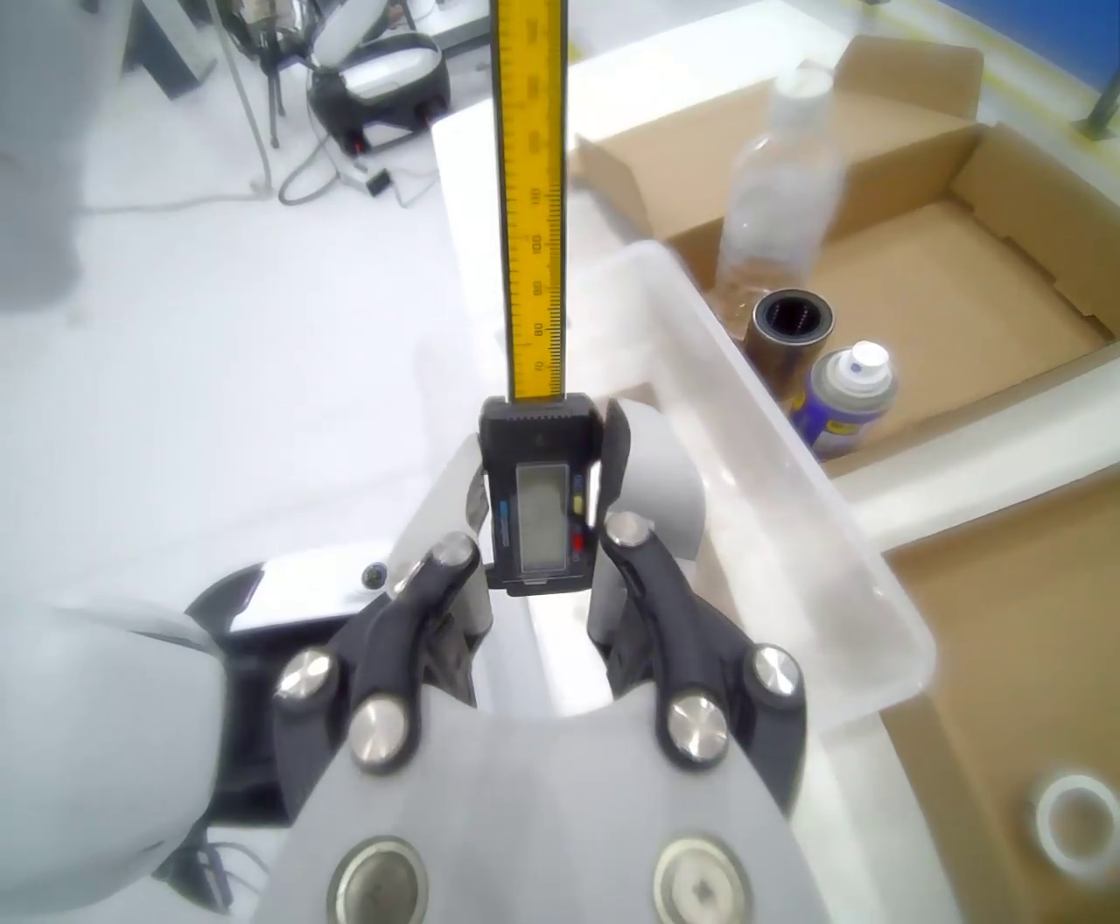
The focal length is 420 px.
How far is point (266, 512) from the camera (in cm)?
135.0
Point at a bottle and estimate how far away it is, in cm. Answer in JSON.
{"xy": [787, 184], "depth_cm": 23.5}
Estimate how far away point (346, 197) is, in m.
2.16
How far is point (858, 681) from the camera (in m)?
0.23
